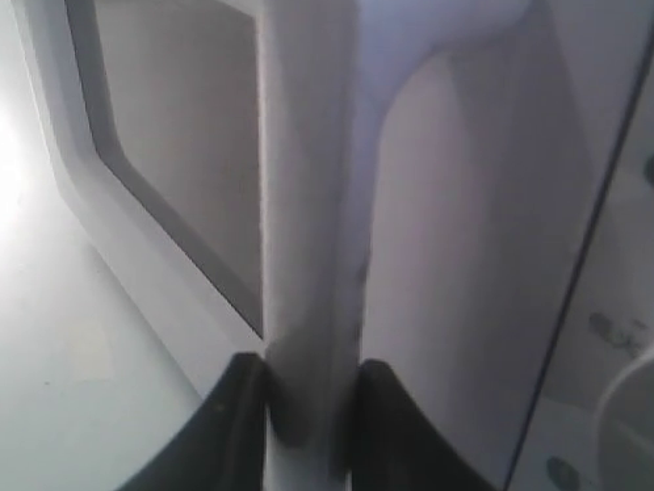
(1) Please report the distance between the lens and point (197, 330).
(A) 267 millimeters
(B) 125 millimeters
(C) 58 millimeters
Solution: (A)
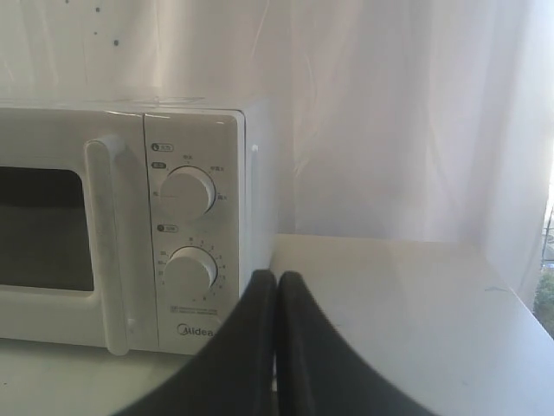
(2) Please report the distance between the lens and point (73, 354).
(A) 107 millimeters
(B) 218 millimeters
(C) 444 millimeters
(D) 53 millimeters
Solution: (C)
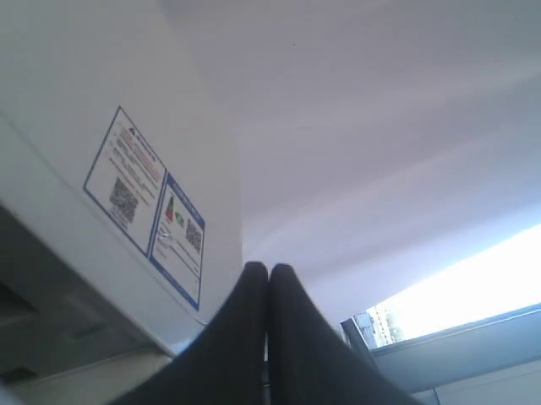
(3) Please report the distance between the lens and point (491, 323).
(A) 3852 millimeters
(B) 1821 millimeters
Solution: (B)
